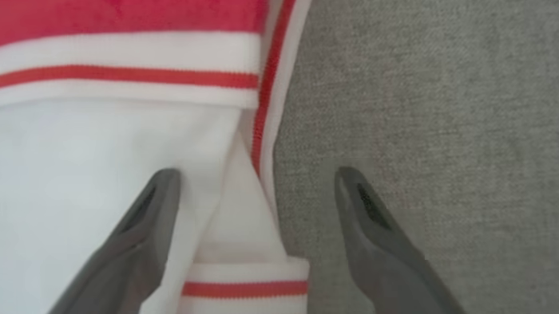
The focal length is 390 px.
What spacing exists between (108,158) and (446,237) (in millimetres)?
90

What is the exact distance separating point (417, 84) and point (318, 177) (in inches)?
1.43

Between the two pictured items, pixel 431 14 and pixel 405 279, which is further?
pixel 431 14

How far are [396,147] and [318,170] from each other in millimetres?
22

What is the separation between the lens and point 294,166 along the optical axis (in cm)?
11.0

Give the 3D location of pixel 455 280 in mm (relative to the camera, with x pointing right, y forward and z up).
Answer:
(46, 106, -33)

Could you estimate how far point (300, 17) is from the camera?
10.6 cm

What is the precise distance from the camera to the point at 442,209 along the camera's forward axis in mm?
105

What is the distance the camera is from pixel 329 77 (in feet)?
0.351

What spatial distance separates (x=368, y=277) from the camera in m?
0.082

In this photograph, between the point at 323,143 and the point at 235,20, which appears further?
the point at 323,143

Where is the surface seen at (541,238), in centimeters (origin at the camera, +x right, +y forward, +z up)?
(6.7, 10.1, -2.1)

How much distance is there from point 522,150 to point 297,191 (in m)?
0.059

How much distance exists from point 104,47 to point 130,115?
0.017 m

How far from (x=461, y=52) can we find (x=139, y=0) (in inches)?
3.22

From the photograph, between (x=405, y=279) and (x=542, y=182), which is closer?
(x=405, y=279)

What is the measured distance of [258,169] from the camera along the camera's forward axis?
10.7 cm

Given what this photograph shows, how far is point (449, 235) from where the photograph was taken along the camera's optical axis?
10.5 cm

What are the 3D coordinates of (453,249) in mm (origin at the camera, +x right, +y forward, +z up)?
(46, 105, -24)

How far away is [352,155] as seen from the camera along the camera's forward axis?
0.107 m

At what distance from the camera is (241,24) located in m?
0.087
